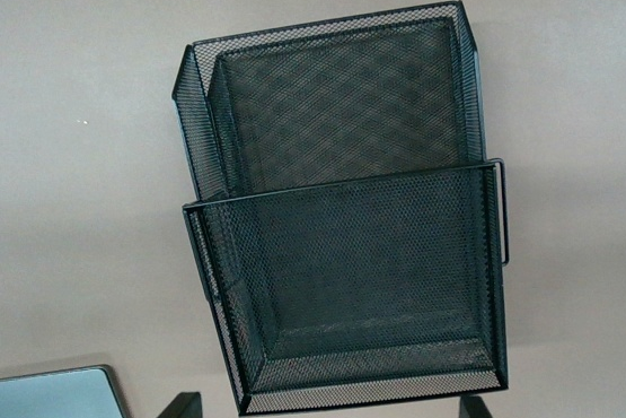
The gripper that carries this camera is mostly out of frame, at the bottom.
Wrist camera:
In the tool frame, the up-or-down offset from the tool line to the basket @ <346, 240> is 28 mm up.
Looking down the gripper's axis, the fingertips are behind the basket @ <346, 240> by 346 mm.
